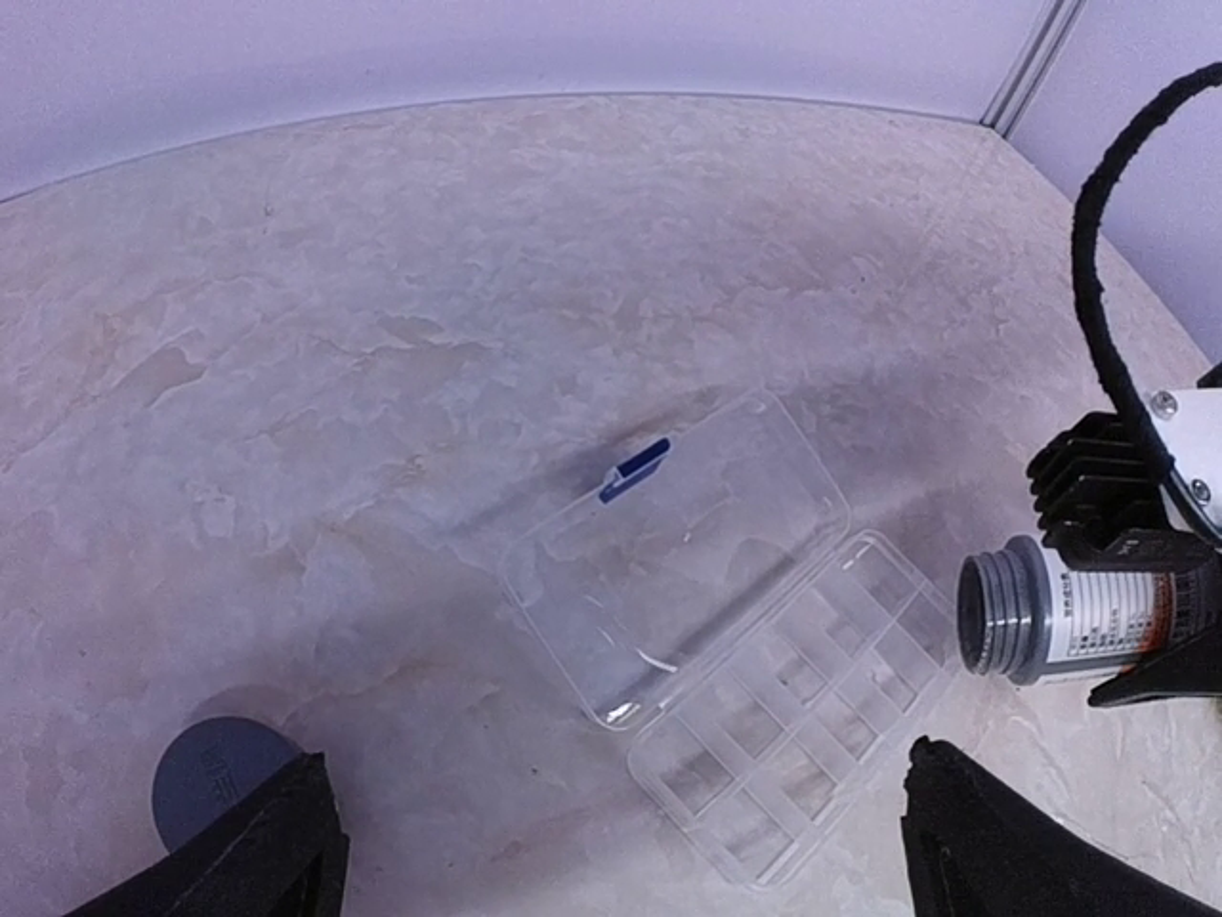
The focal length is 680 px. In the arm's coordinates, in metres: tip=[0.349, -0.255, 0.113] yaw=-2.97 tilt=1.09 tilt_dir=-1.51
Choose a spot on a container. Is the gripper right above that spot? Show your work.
Container: pixel (770, 648)
Spot straight below the gripper: (544, 836)
Error right in the image: about 0.077 m
Error up in the image: about 0.065 m
Image right, in the arm's axes = (cos(yaw), sin(yaw)) = (cos(-2.97), sin(-2.97)) = (-0.985, -0.171)
Image up, in the arm's axes = (-sin(yaw), cos(yaw)) = (0.171, -0.985)
Move = error right * image right + error up * image up = 0.077 * (-0.985, -0.171) + 0.065 * (0.171, -0.985) = (-0.065, -0.077) m
Goal = tip + move = (0.349, -0.255) + (-0.065, -0.077) = (0.284, -0.332) m
Distance to move = sqrt((-0.065)^2 + (-0.077)^2) = 0.101 m
Lined up (within 0.02 m)? 0.101 >= 0.02, so no
